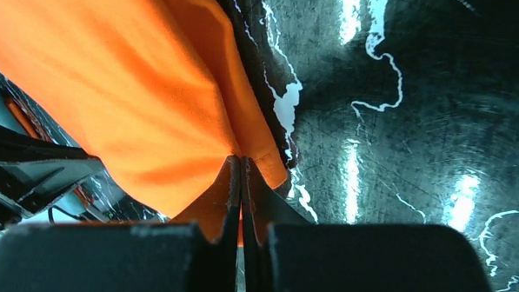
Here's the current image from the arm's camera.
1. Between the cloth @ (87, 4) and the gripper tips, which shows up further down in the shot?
the gripper tips
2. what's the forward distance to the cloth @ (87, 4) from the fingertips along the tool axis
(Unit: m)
approx. 0.043 metres
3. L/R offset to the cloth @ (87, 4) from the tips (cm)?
6.2 centimetres left
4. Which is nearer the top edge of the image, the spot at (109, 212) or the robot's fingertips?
the robot's fingertips
